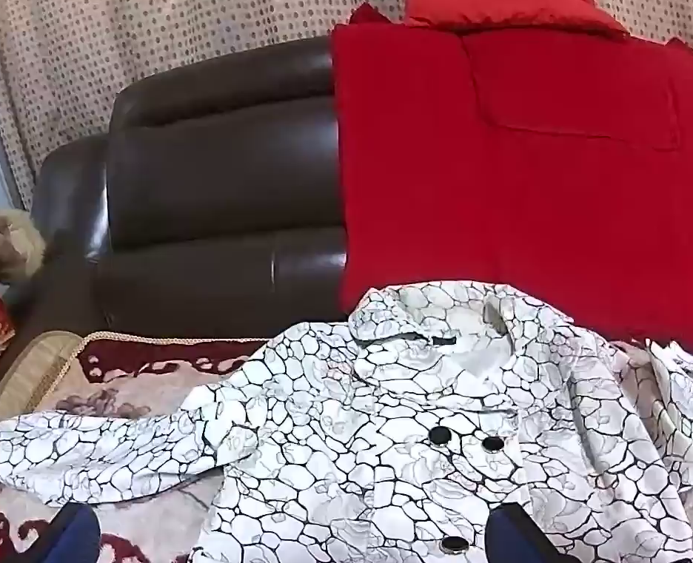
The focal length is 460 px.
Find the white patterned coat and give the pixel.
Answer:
(366, 533)

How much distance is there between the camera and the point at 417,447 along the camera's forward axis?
0.404 m

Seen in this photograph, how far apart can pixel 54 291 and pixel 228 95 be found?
1.542 ft

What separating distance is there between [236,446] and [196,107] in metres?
0.604

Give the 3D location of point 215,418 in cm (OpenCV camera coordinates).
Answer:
(-12.7, 13.1, 41.5)

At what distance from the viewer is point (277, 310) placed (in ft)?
2.257

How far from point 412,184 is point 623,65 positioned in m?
0.452

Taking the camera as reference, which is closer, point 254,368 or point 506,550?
point 506,550

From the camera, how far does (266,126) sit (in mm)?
718

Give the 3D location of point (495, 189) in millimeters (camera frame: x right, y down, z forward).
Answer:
(220, -142, 643)

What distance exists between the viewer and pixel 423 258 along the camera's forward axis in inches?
25.69

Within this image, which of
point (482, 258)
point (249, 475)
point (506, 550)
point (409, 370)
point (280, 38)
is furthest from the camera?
point (280, 38)

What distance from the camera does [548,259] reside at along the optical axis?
2.067 ft

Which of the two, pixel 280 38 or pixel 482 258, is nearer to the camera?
pixel 482 258

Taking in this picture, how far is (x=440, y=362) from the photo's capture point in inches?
20.19

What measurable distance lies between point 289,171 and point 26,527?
0.623 m

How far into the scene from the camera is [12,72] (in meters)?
0.795

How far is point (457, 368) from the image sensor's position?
1.645 ft
